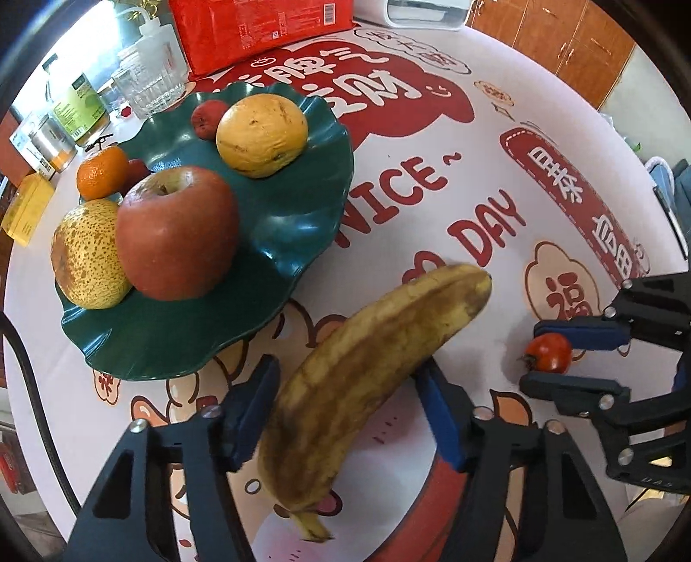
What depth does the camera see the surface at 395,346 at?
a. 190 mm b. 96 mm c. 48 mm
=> b. 96 mm
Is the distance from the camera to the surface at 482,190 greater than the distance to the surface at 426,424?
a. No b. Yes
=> b. Yes
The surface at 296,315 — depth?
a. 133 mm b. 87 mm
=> a. 133 mm
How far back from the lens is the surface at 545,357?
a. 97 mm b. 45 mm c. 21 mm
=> a. 97 mm
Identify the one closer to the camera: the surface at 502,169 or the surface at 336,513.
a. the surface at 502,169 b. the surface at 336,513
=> b. the surface at 336,513
